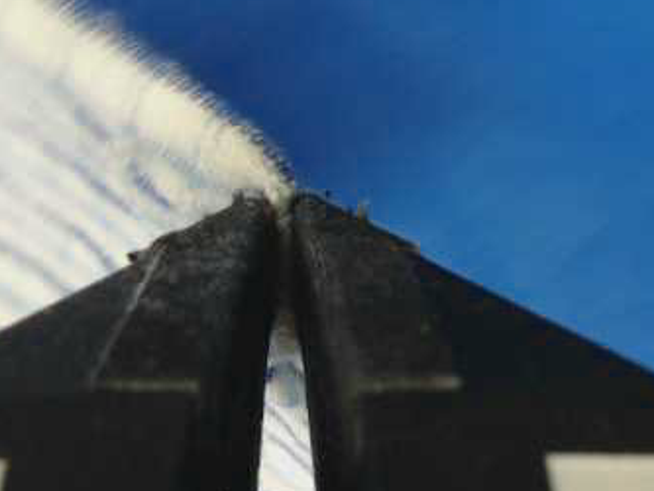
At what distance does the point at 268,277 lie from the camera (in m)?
0.14

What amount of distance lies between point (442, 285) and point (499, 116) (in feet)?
0.68

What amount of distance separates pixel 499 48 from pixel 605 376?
237 millimetres

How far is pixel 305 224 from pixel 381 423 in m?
0.06

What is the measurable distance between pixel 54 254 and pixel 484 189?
4.14 inches

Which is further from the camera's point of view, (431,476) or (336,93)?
(336,93)

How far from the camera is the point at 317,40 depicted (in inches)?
12.47

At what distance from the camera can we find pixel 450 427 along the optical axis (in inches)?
3.27

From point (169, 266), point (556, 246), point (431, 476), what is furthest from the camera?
point (556, 246)

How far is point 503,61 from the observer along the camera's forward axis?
318 millimetres

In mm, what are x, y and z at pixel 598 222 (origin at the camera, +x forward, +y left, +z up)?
(312, -66, 6)

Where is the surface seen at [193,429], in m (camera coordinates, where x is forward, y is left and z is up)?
(0.089, 0.009, -0.013)

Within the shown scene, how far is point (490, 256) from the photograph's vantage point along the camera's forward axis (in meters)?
0.31

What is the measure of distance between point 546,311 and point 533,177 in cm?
3.3

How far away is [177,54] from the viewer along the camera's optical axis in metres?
0.32

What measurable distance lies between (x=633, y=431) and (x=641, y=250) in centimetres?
23.7

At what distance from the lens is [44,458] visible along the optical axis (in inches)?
3.14

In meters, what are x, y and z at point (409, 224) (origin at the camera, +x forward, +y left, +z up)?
(0.311, -0.020, 0.005)

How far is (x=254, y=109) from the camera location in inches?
12.34

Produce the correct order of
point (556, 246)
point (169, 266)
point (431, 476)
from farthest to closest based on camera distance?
point (556, 246), point (169, 266), point (431, 476)

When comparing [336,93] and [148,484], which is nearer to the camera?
[148,484]

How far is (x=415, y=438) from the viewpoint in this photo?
0.08 metres

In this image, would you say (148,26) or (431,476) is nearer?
(431,476)
